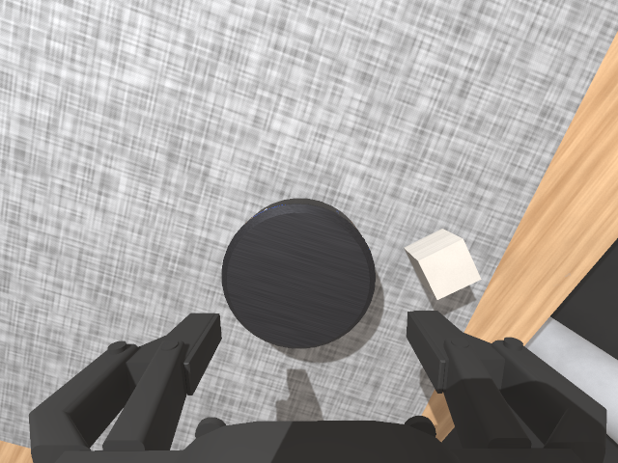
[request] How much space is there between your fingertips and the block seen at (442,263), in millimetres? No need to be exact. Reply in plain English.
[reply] About 92 millimetres straight-line.
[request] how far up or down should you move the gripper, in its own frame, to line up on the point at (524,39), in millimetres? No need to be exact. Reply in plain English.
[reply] It's 126 millimetres up.
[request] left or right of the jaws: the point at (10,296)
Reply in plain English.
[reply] Left!
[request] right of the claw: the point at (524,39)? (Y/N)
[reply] Y.
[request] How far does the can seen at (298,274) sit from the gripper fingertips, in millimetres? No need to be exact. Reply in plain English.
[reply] 50 millimetres in a straight line.
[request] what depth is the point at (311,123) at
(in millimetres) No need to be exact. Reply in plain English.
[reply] About 175 millimetres.
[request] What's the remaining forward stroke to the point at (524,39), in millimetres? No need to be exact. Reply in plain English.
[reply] Approx. 83 millimetres.
